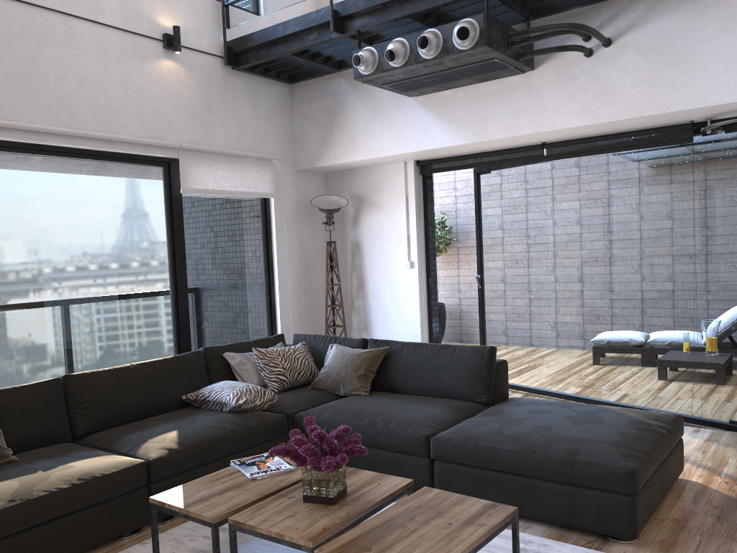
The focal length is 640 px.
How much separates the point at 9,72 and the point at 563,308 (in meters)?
4.30

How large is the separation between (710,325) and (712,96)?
156 centimetres

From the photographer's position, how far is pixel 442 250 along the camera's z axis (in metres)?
8.75

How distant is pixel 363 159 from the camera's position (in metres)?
5.21

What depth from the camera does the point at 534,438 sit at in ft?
10.0

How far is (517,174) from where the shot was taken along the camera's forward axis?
5621 mm

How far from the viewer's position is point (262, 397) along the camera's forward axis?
3939mm

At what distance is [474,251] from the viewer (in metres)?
8.66

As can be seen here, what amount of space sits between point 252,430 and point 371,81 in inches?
96.7

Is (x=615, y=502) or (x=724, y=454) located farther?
(x=724, y=454)

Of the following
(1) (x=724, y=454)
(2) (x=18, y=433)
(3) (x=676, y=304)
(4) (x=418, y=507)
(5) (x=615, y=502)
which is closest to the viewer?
(4) (x=418, y=507)

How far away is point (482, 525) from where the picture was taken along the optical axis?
2.16 meters

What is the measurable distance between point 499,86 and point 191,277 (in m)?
2.66

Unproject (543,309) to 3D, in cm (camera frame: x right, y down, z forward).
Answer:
(150, 20, 550)

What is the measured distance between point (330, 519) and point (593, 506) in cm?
123

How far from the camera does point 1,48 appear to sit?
3702 millimetres

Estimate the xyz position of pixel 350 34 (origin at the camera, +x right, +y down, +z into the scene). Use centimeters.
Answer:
(-12, -174, 440)

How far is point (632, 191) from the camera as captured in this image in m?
4.75

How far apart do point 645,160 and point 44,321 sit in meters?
4.25

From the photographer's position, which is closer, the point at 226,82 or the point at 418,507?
the point at 418,507

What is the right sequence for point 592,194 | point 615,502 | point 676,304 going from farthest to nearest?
point 592,194 > point 676,304 > point 615,502

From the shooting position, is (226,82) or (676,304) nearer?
(676,304)

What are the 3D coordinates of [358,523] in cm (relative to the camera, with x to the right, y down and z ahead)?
(-4, 86, 231)
